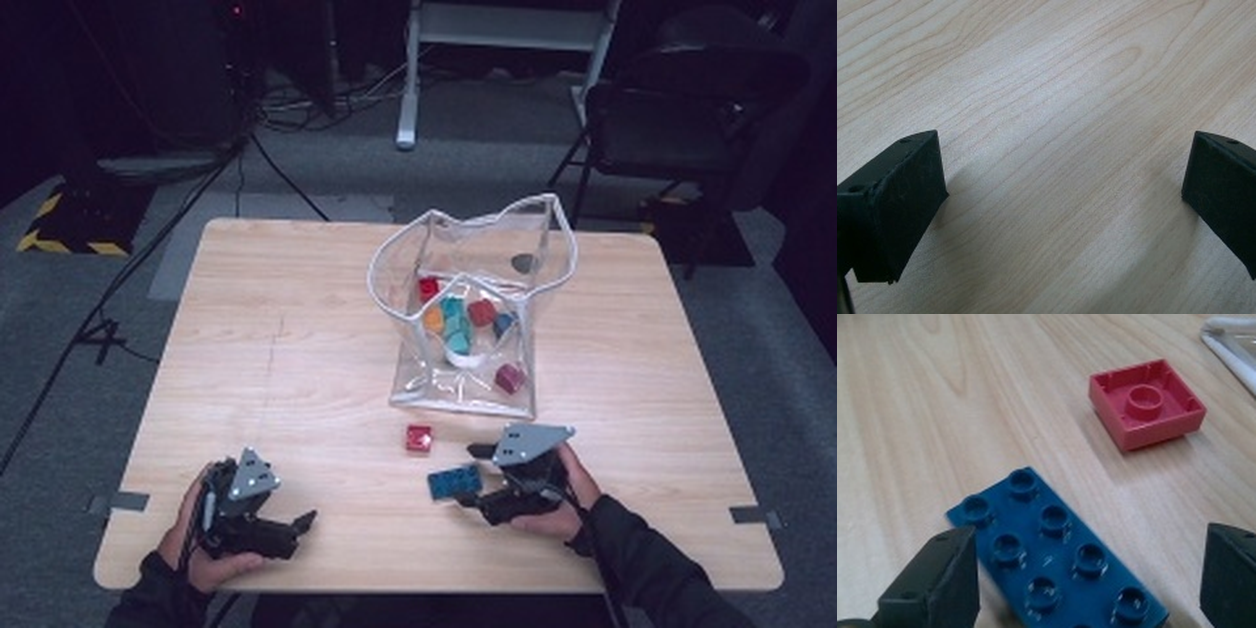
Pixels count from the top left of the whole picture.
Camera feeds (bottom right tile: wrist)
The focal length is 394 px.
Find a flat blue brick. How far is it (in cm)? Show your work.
Position in the image: (1059, 573)
Edge pixels: (1008, 606), (1098, 538)
Span in the image = √((1098 − 1008)² + (606 − 538)²) = 113 px
Physical span ≈ 3.1 cm
Depth = focal length × physical span / span in the image = 394 × 3.1 / 113 = 10.8 cm
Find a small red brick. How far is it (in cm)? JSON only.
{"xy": [1146, 403], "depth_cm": 14.8}
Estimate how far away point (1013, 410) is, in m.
0.157
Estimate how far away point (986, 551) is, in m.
0.110
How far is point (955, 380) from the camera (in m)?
0.167
